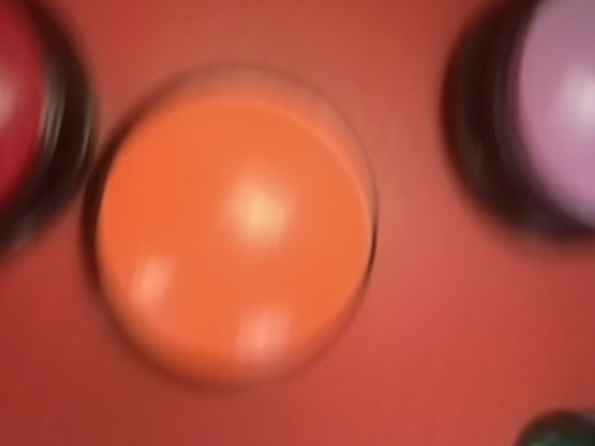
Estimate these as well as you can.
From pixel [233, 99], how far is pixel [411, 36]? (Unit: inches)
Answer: 2.9 inches.
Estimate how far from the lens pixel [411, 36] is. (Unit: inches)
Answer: 8.2 inches.
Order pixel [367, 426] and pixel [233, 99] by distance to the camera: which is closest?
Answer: Pixel [233, 99].
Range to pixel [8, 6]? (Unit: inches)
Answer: 6.4 inches.
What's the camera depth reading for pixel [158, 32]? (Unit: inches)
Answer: 7.6 inches.
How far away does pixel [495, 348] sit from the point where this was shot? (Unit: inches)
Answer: 8.3 inches.
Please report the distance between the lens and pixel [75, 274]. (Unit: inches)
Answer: 7.3 inches.
